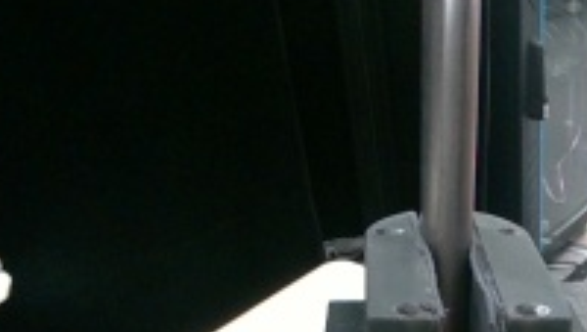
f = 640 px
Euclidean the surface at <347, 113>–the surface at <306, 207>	0.9 feet.
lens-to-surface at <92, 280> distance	4.2 feet.
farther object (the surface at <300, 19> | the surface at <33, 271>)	The surface at <300, 19>.
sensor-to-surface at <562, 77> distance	5.3 feet.
